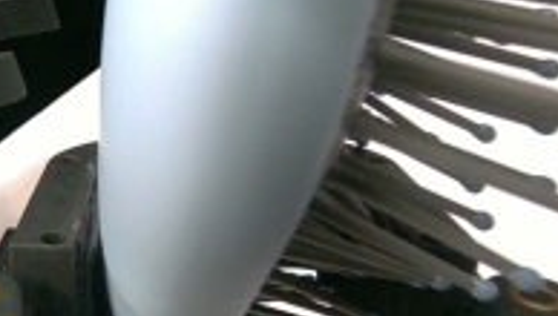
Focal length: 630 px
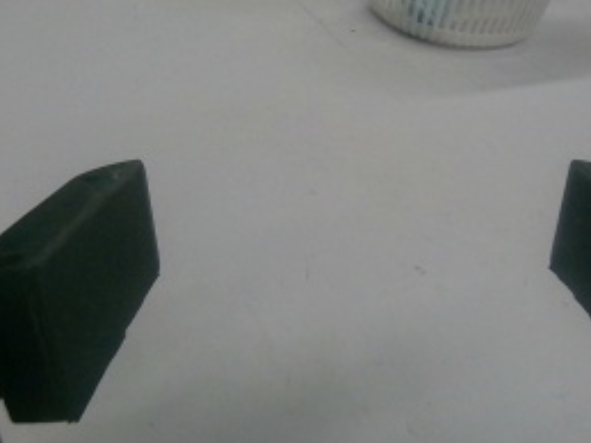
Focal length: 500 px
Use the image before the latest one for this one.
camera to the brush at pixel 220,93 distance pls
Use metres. 0.049
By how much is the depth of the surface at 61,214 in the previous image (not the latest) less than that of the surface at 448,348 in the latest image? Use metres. 0.082
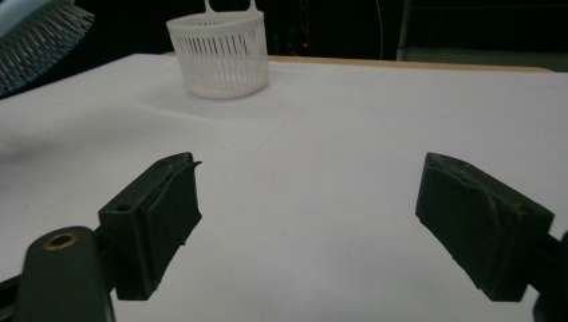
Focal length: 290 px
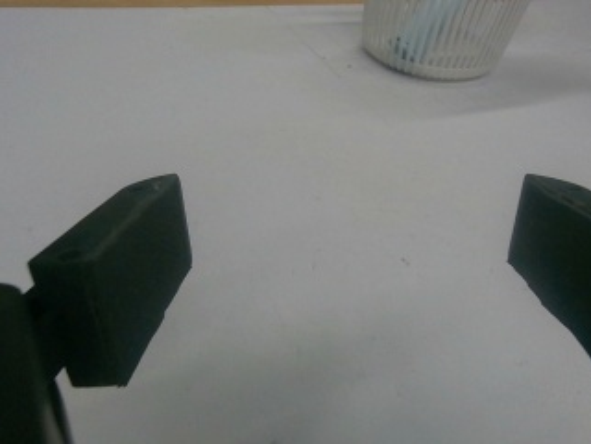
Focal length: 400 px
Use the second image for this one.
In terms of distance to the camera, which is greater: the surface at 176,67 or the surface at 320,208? surface at 176,67
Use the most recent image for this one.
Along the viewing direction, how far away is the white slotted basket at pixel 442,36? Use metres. 0.290
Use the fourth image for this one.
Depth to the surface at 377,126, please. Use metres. 0.263
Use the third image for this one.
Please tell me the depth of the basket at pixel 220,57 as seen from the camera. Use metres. 0.352
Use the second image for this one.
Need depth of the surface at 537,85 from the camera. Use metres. 0.302
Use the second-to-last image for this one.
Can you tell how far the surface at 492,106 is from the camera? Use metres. 0.302
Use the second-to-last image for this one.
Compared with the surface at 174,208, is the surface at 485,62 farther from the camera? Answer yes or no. Yes
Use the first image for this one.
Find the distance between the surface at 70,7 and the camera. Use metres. 1.101
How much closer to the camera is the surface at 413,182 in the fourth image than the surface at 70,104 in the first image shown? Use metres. 0.270
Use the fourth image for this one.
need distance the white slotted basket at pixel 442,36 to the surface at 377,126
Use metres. 0.098
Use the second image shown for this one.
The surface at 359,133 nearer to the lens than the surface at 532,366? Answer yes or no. No
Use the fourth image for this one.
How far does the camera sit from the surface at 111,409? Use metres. 0.131
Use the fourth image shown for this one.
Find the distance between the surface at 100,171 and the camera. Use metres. 0.208
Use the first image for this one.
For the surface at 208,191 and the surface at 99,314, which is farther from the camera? surface at 99,314
